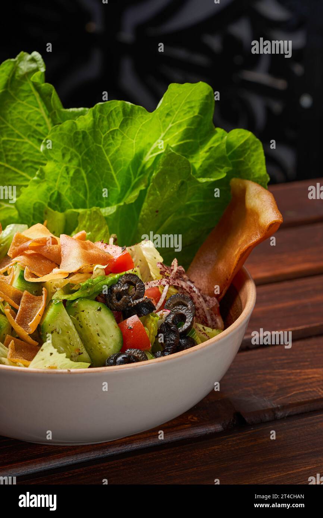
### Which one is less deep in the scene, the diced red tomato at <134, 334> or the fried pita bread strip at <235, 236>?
diced red tomato

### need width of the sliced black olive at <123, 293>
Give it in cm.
2.1

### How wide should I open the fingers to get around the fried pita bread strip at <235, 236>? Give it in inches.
1.2

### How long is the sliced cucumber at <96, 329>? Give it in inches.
1.5

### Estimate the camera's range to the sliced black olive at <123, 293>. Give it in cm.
52.5

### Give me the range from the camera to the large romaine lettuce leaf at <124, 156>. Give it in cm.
63.8

